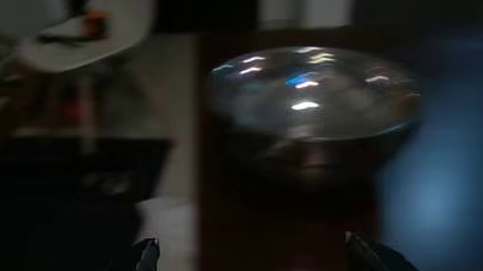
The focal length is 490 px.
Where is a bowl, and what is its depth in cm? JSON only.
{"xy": [313, 117], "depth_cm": 38.5}
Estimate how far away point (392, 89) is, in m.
0.378
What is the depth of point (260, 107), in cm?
38.9
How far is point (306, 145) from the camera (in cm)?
31.0
